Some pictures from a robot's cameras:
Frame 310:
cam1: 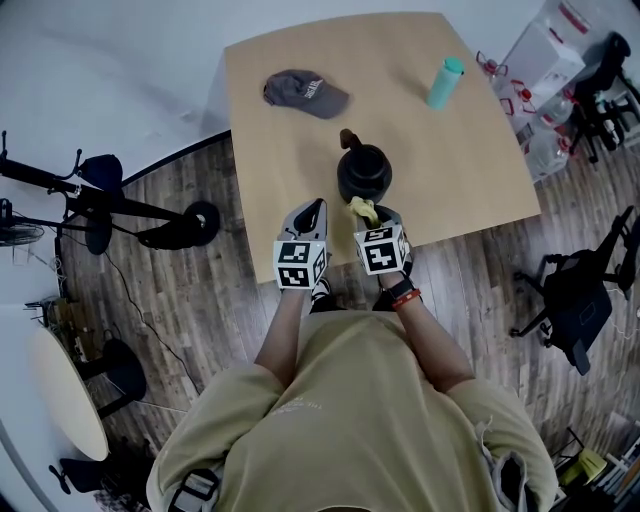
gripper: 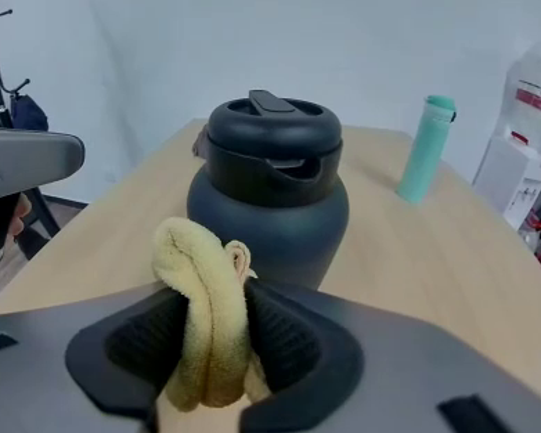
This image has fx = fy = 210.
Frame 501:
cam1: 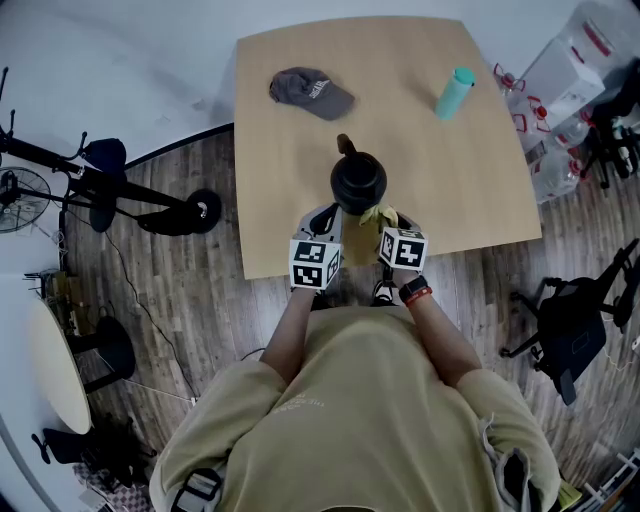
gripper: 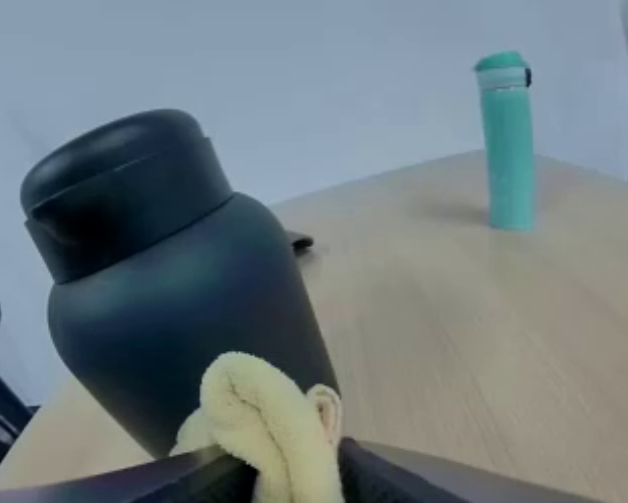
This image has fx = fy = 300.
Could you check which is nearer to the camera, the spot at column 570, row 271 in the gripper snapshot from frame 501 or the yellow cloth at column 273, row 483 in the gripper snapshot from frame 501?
The yellow cloth at column 273, row 483 in the gripper snapshot from frame 501.
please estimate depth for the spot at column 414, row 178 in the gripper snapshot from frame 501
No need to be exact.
75 centimetres.
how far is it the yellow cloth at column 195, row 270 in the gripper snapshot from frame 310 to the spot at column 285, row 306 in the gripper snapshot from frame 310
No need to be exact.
4 centimetres.
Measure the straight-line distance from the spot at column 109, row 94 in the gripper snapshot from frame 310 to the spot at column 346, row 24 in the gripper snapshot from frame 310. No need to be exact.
120 centimetres.
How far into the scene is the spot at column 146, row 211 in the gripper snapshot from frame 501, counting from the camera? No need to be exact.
10 centimetres.
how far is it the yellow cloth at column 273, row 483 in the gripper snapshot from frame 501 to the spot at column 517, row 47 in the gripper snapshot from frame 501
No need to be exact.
114 centimetres.
